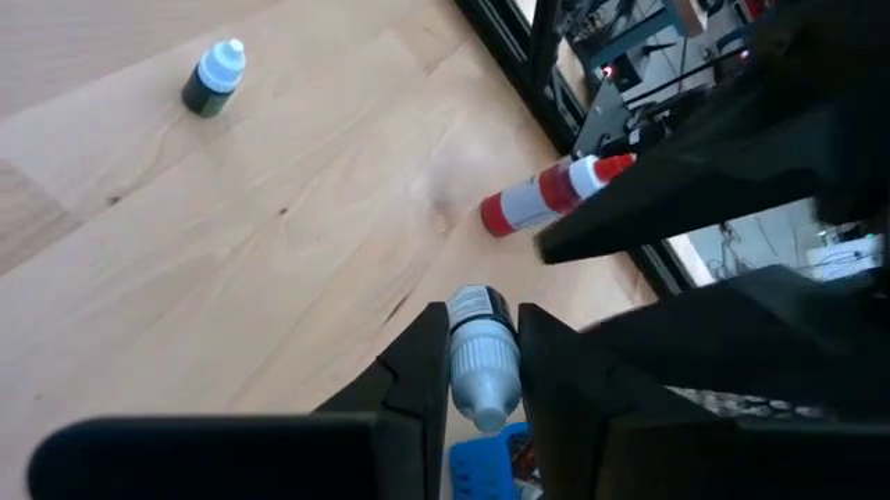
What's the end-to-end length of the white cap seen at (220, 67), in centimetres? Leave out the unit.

2.5

